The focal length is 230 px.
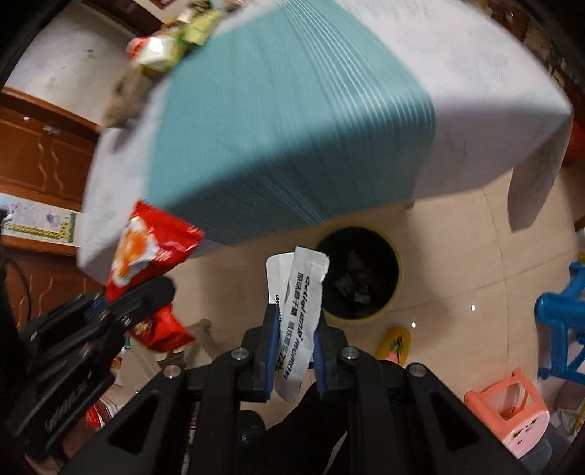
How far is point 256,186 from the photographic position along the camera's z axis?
14.8cm

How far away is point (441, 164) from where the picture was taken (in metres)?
0.133

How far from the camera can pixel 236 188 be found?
147mm

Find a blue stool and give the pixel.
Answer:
(563, 322)

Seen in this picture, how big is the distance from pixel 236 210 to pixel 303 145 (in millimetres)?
78

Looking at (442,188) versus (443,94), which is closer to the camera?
(443,94)

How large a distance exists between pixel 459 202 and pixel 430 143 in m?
0.698

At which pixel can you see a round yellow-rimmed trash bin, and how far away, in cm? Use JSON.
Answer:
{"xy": [360, 281], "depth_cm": 64.8}

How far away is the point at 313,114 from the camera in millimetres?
115

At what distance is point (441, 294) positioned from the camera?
1.978 ft

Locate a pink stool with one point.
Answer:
(512,406)

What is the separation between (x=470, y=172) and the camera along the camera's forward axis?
14.1 cm

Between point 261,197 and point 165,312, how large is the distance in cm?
10.3

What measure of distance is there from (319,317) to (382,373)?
4.1 centimetres

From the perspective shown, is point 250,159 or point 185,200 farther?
point 185,200

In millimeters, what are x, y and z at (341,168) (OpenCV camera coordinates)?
(32, -55, 138)

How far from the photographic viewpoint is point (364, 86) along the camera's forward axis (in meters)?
0.105

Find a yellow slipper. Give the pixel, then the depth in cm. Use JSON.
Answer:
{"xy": [395, 345], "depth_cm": 60.1}

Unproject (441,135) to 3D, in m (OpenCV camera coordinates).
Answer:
(0.095, -0.074, 0.105)

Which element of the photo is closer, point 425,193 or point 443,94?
point 443,94

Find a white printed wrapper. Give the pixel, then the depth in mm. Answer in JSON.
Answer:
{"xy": [298, 314], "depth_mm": 97}

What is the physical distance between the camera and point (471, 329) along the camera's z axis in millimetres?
542
